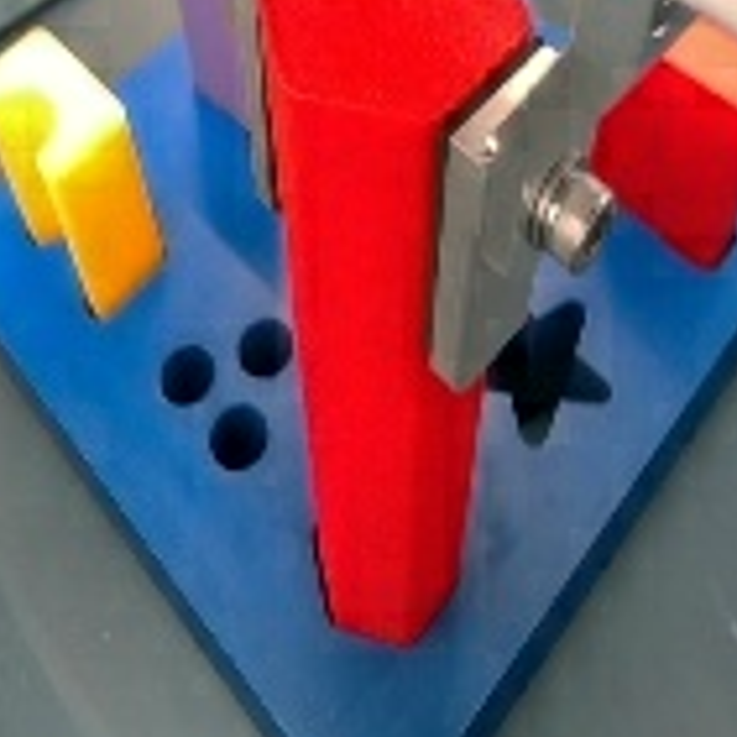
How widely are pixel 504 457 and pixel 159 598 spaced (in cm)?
12.8

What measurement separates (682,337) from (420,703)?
12.4 centimetres

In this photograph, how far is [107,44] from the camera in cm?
41.9

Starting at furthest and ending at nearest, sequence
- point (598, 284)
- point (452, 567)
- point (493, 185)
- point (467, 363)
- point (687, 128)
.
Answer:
point (598, 284)
point (687, 128)
point (452, 567)
point (467, 363)
point (493, 185)

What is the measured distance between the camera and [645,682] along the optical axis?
26.6 cm

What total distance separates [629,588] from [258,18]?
0.209m

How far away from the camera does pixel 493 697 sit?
225 millimetres

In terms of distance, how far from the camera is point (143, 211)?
27.1 centimetres

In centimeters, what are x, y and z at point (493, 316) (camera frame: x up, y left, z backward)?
(0.6, -1.9, -12.8)

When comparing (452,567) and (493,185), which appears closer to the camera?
(493,185)

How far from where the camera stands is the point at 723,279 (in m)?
0.274

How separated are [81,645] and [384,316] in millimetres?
195

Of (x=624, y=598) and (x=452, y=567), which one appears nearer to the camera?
(x=452, y=567)

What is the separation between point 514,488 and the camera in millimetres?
244

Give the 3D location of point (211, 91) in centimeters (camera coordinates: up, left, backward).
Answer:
(8.2, 6.2, -32.1)

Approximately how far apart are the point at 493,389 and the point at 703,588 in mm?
93

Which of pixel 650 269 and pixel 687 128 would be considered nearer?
pixel 687 128

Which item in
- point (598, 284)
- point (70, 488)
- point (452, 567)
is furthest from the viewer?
point (70, 488)

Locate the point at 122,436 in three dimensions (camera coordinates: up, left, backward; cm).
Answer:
(-1.6, 7.8, -25.6)

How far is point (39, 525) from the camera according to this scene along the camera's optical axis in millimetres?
300

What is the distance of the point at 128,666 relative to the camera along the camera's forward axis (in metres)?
0.275

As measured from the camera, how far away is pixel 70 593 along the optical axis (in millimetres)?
287

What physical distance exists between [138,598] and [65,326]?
7.6cm
